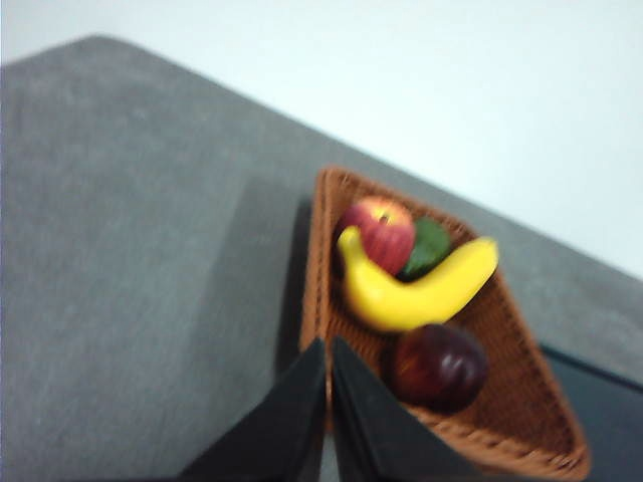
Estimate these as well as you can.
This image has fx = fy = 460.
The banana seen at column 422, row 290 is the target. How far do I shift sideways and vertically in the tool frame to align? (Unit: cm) right 7.4, down 9.4
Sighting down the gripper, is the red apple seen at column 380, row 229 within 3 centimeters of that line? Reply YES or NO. NO.
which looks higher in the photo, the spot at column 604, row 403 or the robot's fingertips The robot's fingertips.
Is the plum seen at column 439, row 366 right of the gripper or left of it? right
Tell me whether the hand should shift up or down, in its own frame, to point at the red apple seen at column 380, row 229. down
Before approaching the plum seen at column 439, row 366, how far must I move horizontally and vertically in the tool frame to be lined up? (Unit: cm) right 7.1, down 11.0
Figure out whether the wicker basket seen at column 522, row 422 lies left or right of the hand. right
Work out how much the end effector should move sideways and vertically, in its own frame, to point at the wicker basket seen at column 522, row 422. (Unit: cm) right 13.5, down 16.0
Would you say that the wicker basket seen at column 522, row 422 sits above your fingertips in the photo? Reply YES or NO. NO.
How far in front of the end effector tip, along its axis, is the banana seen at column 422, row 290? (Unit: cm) 22.4
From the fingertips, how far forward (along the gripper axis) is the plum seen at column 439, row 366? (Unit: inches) 5.8
